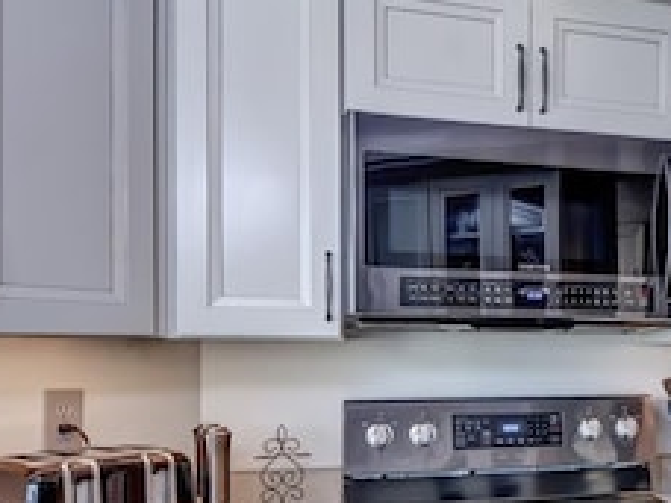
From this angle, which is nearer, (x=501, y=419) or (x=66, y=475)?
(x=66, y=475)

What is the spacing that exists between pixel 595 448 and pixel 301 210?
36.4 inches

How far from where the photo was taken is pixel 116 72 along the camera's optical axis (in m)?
1.89

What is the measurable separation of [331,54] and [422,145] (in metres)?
0.25

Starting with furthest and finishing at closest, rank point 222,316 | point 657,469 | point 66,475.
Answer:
point 657,469, point 222,316, point 66,475

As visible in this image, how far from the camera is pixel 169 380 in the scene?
222 centimetres

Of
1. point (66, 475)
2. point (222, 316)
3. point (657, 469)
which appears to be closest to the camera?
point (66, 475)

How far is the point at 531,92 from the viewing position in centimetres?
213

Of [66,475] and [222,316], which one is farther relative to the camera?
[222,316]

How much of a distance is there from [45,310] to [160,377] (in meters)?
0.52

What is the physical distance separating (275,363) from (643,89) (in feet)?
3.53

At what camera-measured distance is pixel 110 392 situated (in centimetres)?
209

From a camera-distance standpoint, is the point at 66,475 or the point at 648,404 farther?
the point at 648,404

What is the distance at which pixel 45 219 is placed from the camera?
1738 mm

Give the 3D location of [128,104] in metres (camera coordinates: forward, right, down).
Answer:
(1.90, -0.35, -0.25)

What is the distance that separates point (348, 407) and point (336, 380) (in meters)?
0.12

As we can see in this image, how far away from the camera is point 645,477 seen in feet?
7.46

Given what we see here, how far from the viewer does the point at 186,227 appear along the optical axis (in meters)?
1.98

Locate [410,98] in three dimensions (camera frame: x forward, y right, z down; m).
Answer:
(2.09, 0.17, -0.32)

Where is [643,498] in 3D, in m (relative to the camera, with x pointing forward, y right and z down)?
(2.24, 0.76, 0.62)

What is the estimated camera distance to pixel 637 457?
7.44 ft

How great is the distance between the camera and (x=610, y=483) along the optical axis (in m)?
2.26

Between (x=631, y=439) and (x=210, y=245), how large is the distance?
3.65 feet
